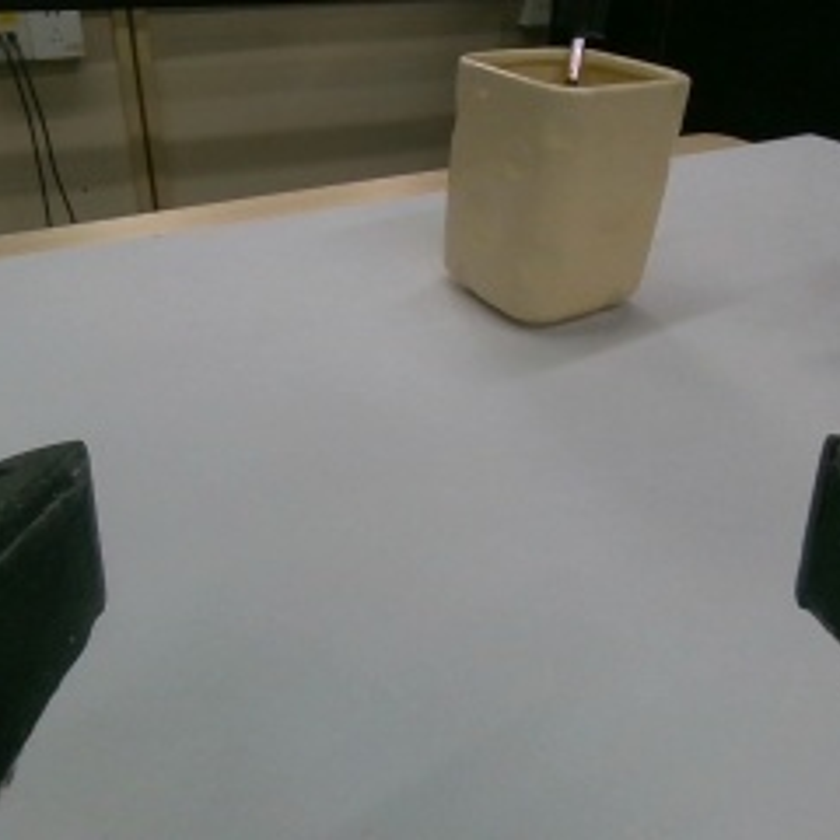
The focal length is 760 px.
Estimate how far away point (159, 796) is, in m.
0.171
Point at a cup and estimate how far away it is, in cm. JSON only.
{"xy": [561, 183], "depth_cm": 31.5}
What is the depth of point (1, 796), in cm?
16.9
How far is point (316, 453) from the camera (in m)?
0.278
